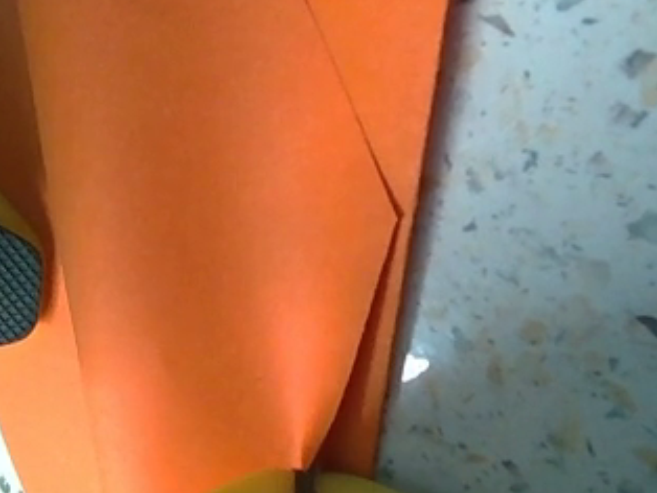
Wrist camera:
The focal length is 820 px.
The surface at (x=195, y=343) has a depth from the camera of 10 centimetres.
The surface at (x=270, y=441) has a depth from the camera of 10 centimetres.
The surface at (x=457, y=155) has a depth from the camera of 8 centimetres.
